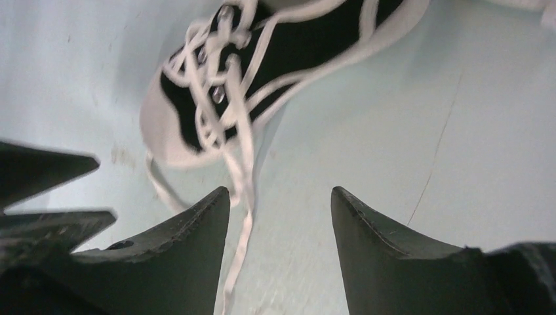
With respect to the gripper tips, the lateral displacement of the metal eyelet at <219, 93> is 4 centimeters to the left.
Compared with the jaws, the shoe at <258, 52> is off to the left.
